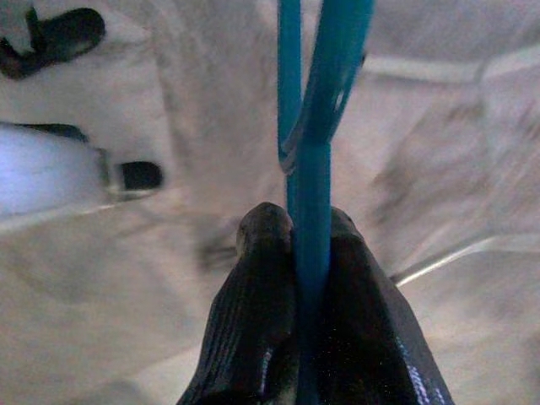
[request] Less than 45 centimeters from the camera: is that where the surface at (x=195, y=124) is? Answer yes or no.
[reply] no
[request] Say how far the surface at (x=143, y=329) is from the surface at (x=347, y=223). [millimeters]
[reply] 665 millimeters
